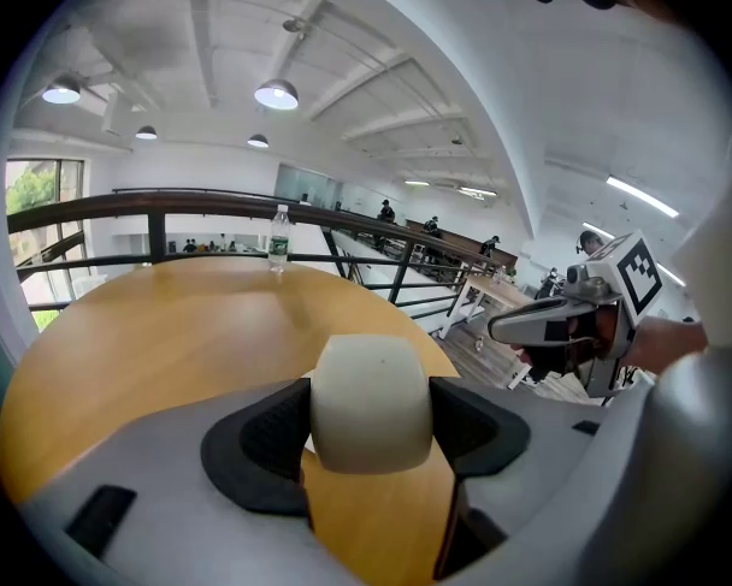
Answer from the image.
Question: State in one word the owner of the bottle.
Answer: Unknown

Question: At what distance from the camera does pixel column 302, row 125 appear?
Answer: Its depth is about 4.12 meters.

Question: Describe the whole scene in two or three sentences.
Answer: A gripper holds a pale, rounded object above a wooden table, with a second gripper carrying a black-and-white marker off to the right. Beyond a dark railing is a large, bright room with white walls, hanging lamps and several people in the distance. A window on the left shows greenery outside.

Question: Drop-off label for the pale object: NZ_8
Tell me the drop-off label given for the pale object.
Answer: The drop-off label for the pale object is NZ_8.

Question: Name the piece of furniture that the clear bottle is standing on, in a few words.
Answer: A round wooden table.

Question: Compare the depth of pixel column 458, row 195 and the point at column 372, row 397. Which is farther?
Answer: Pixel column 458, row 195, it's more distant.

